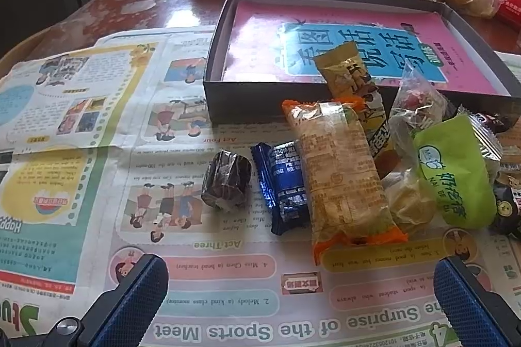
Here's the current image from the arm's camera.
- From where this photo was taken, how far away is the green pouch?
- around 16.3 centimetres
- How much jaw opening does the dark round cake require?
- around 2.9 centimetres
- Tell me the distance between the black pea bag seen at (517, 211) and the dark round cake seen at (226, 180).
- around 19.1 centimetres
- I'd like to know the distance between the orange cracker pack seen at (341, 175) and the shallow dark box seen at (222, 40).
- around 21.3 centimetres
- The blue wafer bar or the shallow dark box: which one is nearer the camera?
- the blue wafer bar
